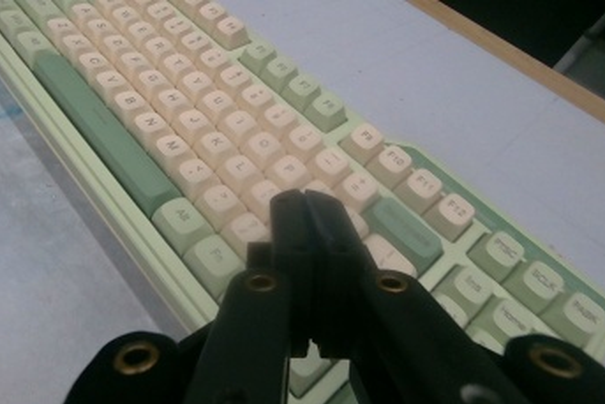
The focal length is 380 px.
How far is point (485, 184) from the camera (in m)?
0.254
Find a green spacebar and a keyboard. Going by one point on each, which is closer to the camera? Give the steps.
Green spacebar: pixel (149, 186), depth ≈ 16.6 cm
Keyboard: pixel (187, 122), depth ≈ 19.1 cm
Compare the depths: 16.6 < 19.1
Closer to the camera: green spacebar
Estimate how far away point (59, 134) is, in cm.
18.6
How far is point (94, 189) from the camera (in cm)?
17.2
